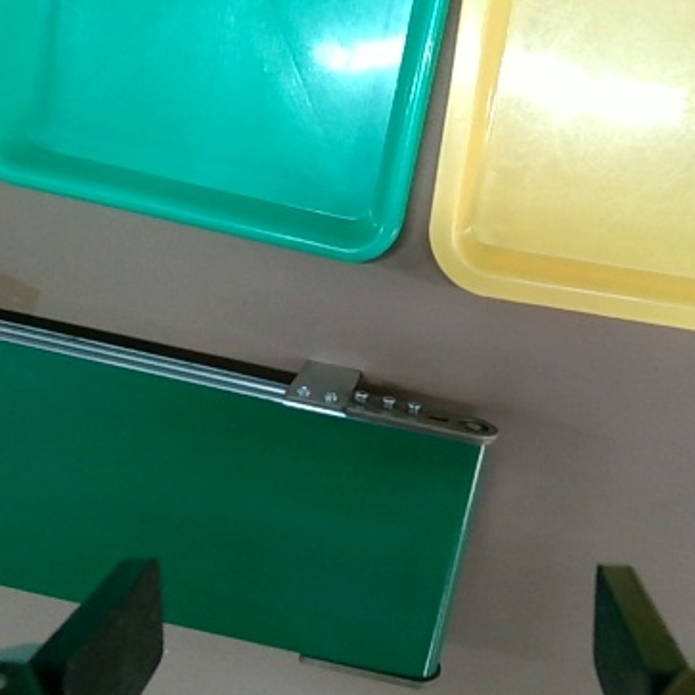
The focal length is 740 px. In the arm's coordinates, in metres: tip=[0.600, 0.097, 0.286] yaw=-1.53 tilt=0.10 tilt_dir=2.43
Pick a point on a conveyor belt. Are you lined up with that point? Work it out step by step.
Conveyor belt: at (142, 500)
Spot straight below the gripper: (445, 320)
Error right in the image ≈ -0.166 m
Error up in the image ≈ -0.089 m
Image right, in the arm's axes = (cos(yaw), sin(yaw)) = (cos(-1.53), sin(-1.53)) = (0.041, -0.999)
Image up, in the arm's axes = (-sin(yaw), cos(yaw)) = (0.999, 0.041)
Move = error right × image right + error up × image up = -0.166 × (0.041, -0.999) + (-0.089) × (0.999, 0.041) = (-0.096, 0.162) m
Target = tip + move = (0.600, 0.097) + (-0.096, 0.162) = (0.504, 0.259) m
Length of the move = √((-0.096)² + 0.162²) = 0.188 m
Lined up (within 0.02 m)? 0.188 ≥ 0.02, so no
